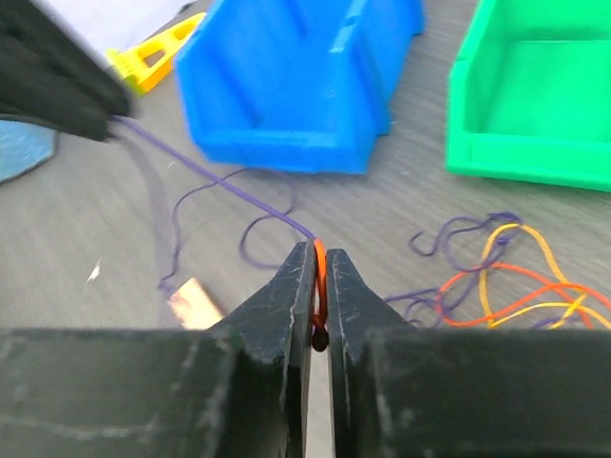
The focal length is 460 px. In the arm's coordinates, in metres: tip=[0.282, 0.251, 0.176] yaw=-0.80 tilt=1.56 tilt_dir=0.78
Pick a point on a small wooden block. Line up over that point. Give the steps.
Small wooden block: at (192, 306)
Spot straight below the gripper: (408, 399)
Offset right in the image ≈ -0.151 m
Offset up in the image ≈ 0.074 m
Image right, in the arm's axes = (cos(yaw), sin(yaw)) = (cos(-0.80), sin(-0.80)) = (0.697, -0.717)
Image up, in the arm's axes = (-sin(yaw), cos(yaw)) = (0.717, 0.697)
Move = offset right · image right + offset up · image up = -0.151 · (0.697, -0.717) + 0.074 · (0.717, 0.697) = (-0.052, 0.160) m
Target = tip + move = (0.282, 0.251) + (-0.052, 0.160) = (0.230, 0.411) m
Length of the move = √((-0.052)² + 0.160²) = 0.168 m
Lined up before moving (within 0.02 m)? 0.168 ≥ 0.02, so no
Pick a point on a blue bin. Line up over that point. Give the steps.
Blue bin: at (290, 60)
Spot straight below the gripper: (408, 399)
Offset right in the image ≈ -0.086 m
Offset up in the image ≈ 0.349 m
Image right, in the arm's axes = (cos(yaw), sin(yaw)) = (cos(-0.80), sin(-0.80)) = (0.697, -0.717)
Image up, in the arm's axes = (-sin(yaw), cos(yaw)) = (0.717, 0.697)
Move = offset right · image right + offset up · image up = -0.086 · (0.697, -0.717) + 0.349 · (0.717, 0.697) = (0.190, 0.305) m
Target = tip + move = (0.282, 0.251) + (0.190, 0.305) = (0.472, 0.556) m
Length of the move = √(0.190² + 0.305²) = 0.359 m
Lined up before moving (within 0.02 m)? 0.359 ≥ 0.02, so no
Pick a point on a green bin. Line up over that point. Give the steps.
Green bin: at (562, 80)
Spot straight below the gripper: (408, 399)
Offset right in the image ≈ 0.152 m
Offset up in the image ≈ 0.229 m
Image right, in the arm's axes = (cos(yaw), sin(yaw)) = (cos(-0.80), sin(-0.80)) = (0.697, -0.717)
Image up, in the arm's axes = (-sin(yaw), cos(yaw)) = (0.717, 0.697)
Move = offset right · image right + offset up · image up = 0.152 · (0.697, -0.717) + 0.229 · (0.717, 0.697) = (0.270, 0.051) m
Target = tip + move = (0.282, 0.251) + (0.270, 0.051) = (0.552, 0.302) m
Length of the move = √(0.270² + 0.051²) = 0.275 m
Lined up before moving (within 0.02 m)? 0.275 ≥ 0.02, so no
